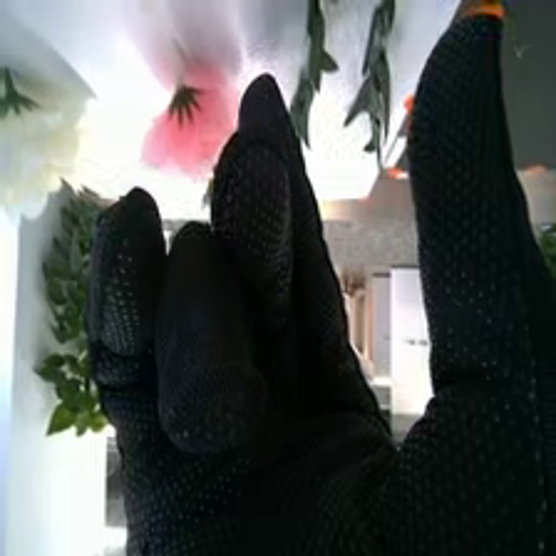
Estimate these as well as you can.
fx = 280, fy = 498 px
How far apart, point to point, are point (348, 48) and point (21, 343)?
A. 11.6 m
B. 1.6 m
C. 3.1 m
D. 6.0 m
C
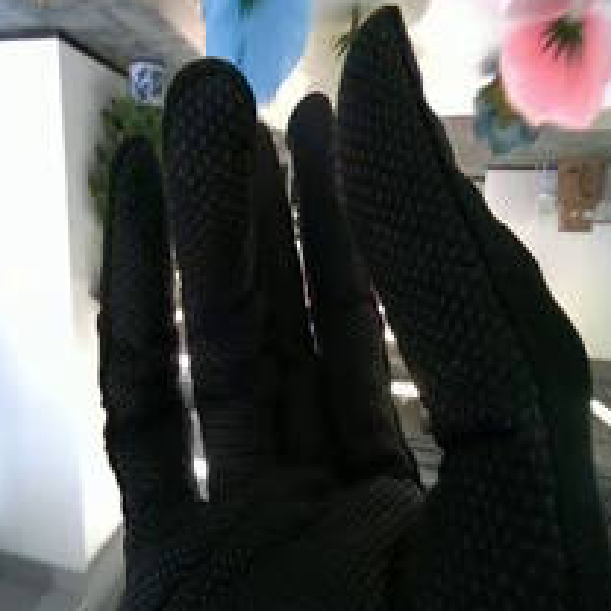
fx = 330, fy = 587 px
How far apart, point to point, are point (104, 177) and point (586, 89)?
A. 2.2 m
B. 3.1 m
B
